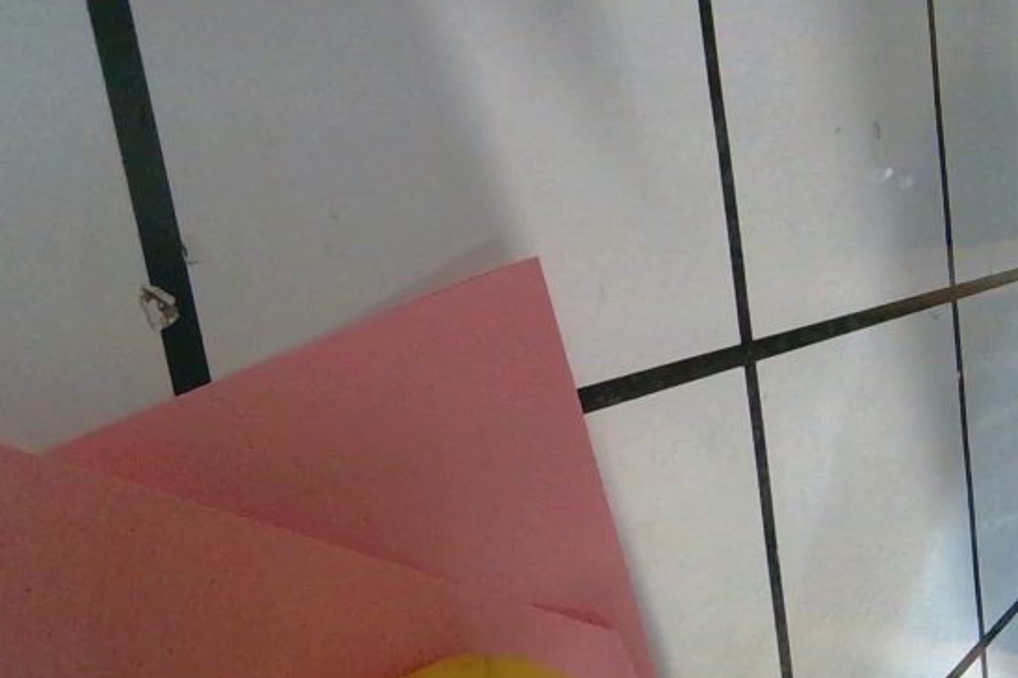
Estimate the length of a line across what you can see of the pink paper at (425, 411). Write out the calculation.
Physical span ≈ 3.8 cm
Endpoints: (367, 552), (481, 277)
Apparent span = √((481 - 367)² + (552 - 277)²) = 298 px
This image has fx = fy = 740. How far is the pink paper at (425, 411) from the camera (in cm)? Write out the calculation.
Distance from the camera = focal length · physical span / apparent span = 740 · 3.8 / 298 = 9.4 cm
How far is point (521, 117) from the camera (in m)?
0.101
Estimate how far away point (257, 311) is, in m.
0.079
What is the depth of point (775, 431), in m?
0.141
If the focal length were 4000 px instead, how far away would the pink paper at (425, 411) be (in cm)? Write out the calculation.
Distance from the camera = focal length · physical span / apparent span = 4000 · 3.8 / 298 = 51.0 cm
